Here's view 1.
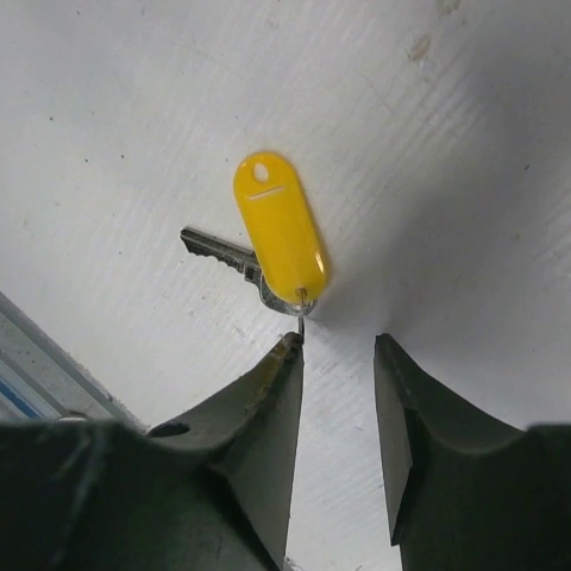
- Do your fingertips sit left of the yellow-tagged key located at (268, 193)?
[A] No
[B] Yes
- A
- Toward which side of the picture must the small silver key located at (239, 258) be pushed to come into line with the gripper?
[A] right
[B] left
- A
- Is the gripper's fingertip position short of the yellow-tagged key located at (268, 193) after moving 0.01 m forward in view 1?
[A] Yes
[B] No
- A
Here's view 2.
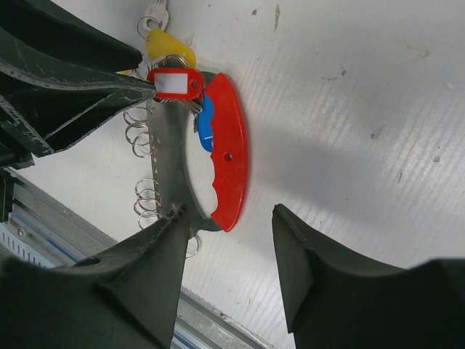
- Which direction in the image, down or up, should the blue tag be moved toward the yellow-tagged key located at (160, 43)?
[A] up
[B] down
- A
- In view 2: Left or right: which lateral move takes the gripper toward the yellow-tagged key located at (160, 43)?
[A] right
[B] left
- B
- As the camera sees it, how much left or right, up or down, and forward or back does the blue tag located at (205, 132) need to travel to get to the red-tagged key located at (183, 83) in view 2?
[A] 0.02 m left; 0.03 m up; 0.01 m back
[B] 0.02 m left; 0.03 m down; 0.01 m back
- A
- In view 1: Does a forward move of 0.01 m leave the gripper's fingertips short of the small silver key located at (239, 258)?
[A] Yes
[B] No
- A
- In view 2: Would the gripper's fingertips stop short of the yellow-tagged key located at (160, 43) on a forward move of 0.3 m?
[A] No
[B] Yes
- A
